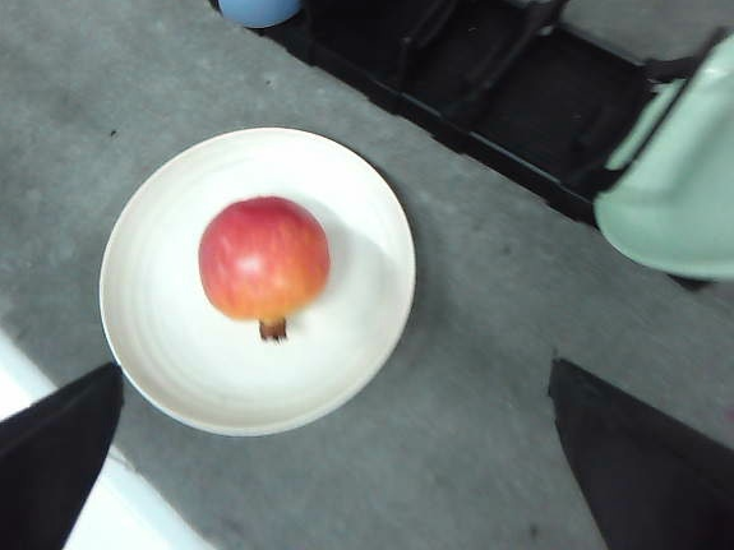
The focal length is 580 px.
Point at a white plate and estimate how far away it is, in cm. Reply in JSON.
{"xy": [204, 368], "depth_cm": 37.1}
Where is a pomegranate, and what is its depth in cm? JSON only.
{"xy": [264, 262], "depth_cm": 31.9}
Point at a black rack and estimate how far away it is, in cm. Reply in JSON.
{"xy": [480, 97], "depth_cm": 35.0}
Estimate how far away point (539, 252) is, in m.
0.378
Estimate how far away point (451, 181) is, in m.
0.399
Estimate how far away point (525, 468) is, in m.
0.339
